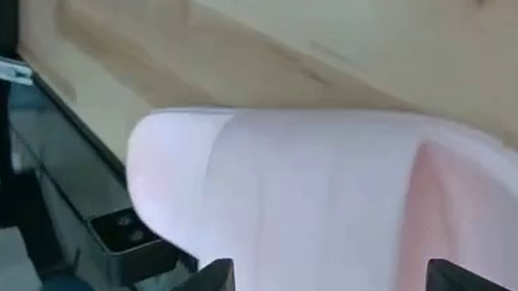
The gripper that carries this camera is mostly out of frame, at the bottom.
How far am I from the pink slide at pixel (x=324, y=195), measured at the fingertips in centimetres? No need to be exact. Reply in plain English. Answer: That's about 4 centimeters.
